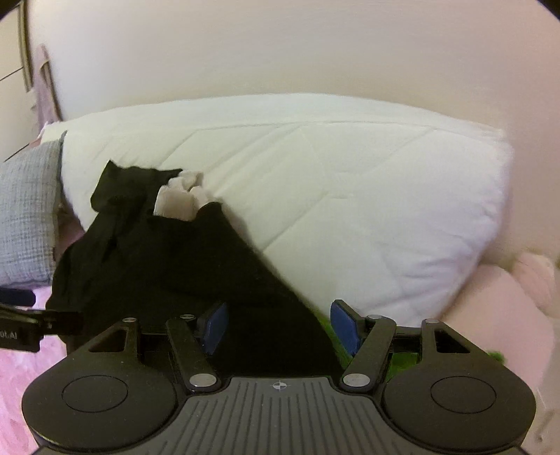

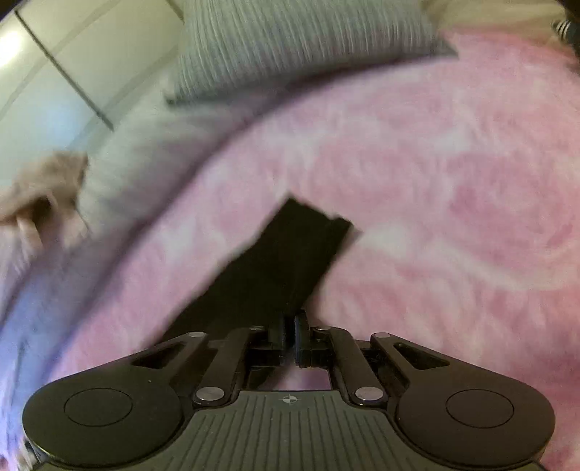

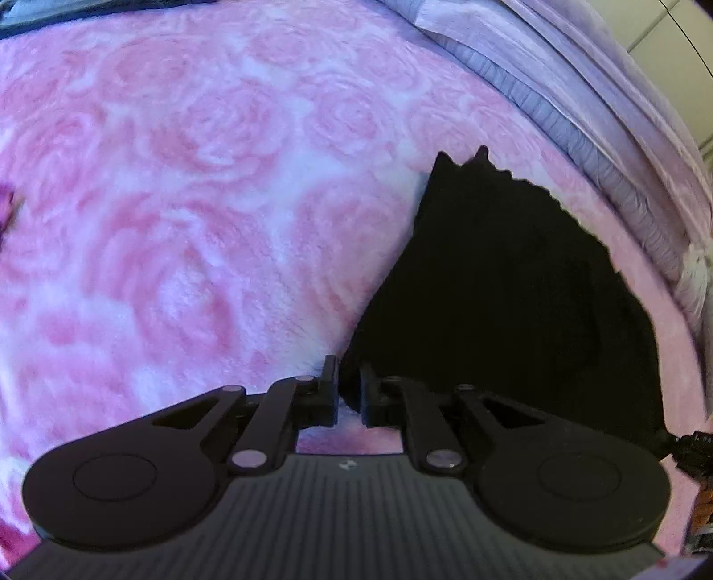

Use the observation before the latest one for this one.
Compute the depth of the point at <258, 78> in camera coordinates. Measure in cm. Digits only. 30.5
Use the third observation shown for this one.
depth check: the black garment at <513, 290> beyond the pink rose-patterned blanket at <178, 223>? yes
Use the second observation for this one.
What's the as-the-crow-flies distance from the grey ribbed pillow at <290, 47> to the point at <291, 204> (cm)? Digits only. 22.8
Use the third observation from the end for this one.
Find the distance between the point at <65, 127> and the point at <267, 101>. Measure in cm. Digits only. 69.5
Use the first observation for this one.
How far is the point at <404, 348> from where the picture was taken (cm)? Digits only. 8.5
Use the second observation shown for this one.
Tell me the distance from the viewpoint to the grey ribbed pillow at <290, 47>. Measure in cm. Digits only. 26.5
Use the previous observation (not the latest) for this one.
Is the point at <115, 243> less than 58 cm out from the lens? yes
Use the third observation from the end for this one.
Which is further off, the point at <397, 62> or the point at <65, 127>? point at <65, 127>
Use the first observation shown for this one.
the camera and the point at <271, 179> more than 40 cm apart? no
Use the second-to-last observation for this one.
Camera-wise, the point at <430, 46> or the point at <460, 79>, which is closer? point at <460, 79>
